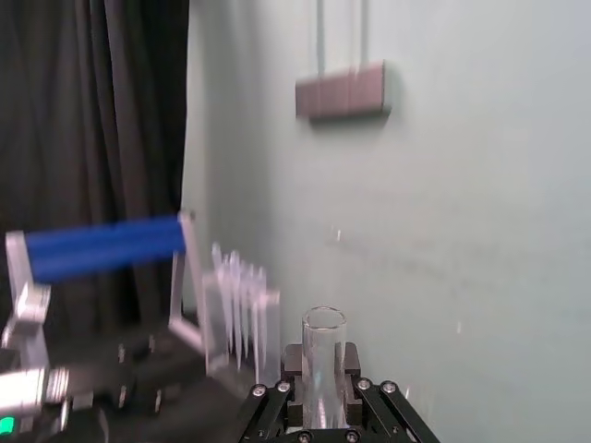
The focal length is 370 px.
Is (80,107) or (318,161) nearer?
(318,161)

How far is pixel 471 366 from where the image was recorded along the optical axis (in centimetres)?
68.9

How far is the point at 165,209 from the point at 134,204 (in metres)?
0.08

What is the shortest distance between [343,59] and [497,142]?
1.273ft

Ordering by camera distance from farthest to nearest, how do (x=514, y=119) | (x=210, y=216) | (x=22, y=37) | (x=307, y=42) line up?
(x=210, y=216) > (x=22, y=37) > (x=307, y=42) > (x=514, y=119)

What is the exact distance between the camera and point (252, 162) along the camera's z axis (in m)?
1.13

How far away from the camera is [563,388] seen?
0.58 m

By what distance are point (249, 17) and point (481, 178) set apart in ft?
2.62

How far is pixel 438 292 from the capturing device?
0.72 metres

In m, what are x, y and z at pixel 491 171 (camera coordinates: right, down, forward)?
(0.325, -0.095, 0.610)

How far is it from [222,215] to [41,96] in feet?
2.07

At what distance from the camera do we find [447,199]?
675 mm

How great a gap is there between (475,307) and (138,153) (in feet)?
2.77

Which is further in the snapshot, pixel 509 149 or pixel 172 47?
pixel 172 47

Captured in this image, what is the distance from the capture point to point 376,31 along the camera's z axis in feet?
2.38

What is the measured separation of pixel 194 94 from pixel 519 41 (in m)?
1.10

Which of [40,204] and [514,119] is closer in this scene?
[514,119]

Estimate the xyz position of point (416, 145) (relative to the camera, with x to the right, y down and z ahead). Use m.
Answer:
(0.230, -0.160, 0.707)

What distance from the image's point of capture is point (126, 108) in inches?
35.09

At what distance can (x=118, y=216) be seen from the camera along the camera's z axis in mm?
1065

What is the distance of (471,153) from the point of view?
2.064 ft

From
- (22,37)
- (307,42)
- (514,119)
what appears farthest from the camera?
(22,37)

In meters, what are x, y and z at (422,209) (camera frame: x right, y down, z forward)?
(0.243, -0.034, 0.717)
